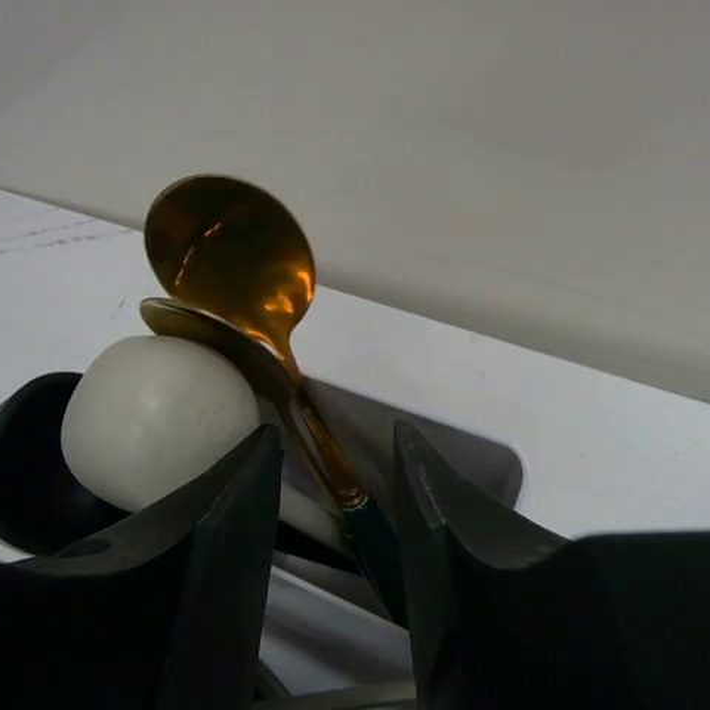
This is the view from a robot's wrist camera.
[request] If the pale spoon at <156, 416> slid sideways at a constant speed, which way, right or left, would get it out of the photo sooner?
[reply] left
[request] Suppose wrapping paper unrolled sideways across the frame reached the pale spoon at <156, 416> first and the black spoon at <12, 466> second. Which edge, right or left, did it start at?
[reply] right
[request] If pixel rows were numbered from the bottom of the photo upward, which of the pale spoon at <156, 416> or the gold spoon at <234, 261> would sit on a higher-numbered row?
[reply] the gold spoon
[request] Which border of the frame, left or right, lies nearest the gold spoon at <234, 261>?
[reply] left
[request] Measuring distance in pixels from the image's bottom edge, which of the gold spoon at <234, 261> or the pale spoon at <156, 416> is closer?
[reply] the pale spoon
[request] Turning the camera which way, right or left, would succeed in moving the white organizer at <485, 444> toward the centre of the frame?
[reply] right
